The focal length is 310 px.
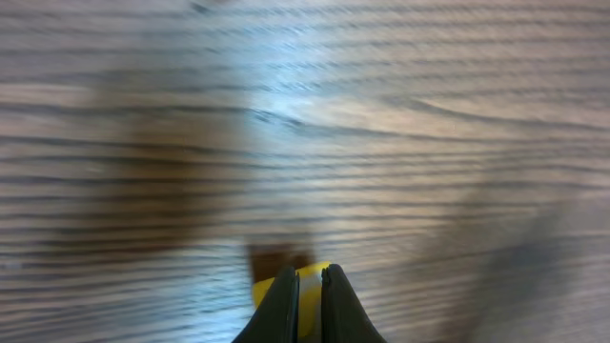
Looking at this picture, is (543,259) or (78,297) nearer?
(78,297)

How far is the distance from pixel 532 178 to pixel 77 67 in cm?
19.8

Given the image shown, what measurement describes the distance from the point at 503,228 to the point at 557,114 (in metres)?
0.064

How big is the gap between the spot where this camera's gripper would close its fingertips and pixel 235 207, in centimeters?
3.8

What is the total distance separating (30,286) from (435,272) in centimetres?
15.7

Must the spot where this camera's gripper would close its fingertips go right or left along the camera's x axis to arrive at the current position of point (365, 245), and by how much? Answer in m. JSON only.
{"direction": "right", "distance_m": 0.026}

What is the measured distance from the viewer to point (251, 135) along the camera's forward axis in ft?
0.367

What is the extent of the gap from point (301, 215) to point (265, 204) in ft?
0.050

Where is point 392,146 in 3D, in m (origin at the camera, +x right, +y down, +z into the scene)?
(0.036, -0.011, 0.130)

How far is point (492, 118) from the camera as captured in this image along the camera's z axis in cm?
14.3

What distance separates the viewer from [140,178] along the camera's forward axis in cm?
10.3

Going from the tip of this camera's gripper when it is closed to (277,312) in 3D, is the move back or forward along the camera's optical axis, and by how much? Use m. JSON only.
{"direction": "back", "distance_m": 0.029}

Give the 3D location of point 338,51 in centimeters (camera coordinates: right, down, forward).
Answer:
(1.2, -4.6, 11.7)

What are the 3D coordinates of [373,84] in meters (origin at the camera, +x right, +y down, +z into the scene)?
(0.027, -0.035, 0.123)

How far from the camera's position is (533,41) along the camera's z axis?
0.144 m

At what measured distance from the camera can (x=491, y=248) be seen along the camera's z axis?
15.4cm

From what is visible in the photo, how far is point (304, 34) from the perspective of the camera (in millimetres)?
112

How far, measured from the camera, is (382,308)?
140mm

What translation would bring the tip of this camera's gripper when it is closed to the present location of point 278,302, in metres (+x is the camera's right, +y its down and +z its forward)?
(-0.005, -0.004, -0.025)

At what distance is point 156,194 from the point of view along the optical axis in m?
0.105

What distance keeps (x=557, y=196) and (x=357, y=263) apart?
11.9 cm

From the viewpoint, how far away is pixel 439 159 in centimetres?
13.8

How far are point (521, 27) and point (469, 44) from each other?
0.031 metres

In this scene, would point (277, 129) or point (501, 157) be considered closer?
point (277, 129)

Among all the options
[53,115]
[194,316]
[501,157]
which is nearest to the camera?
[53,115]

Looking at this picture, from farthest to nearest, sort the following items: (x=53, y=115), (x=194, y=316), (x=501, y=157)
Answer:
(x=501, y=157) → (x=194, y=316) → (x=53, y=115)
